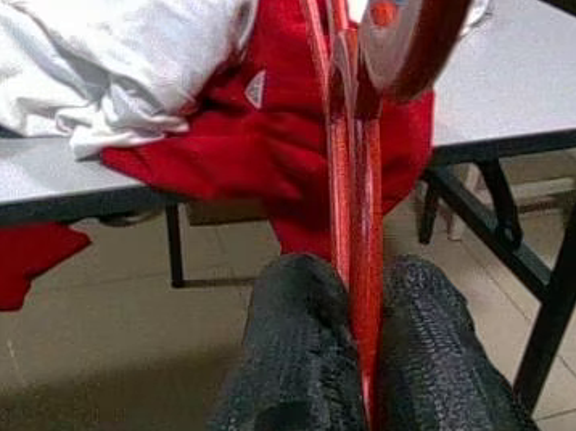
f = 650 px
Judging by eye, the spot at pixel (543, 320) is 686 millimetres from the camera.
The additional distance from the camera to the spot at pixel (541, 316), beyond the spot at pixel (369, 335), is 613 millimetres.
The distance from the camera to the spot at pixel (18, 84) is 389 millimetres.
The camera depth at the spot at pixel (5, 76) is 389 millimetres.
The real-world distance between the spot at pixel (5, 76) and the spot at pixel (369, 335) is approximately 372 millimetres.
The camera sees the spot at pixel (290, 224) at a depth of 363 millimetres.
The picture puts the spot at pixel (4, 198) at a depth of 337 millimetres.
The straight-line distance between the spot at pixel (290, 224) and the spot at pixel (541, 316) is 433 millimetres.
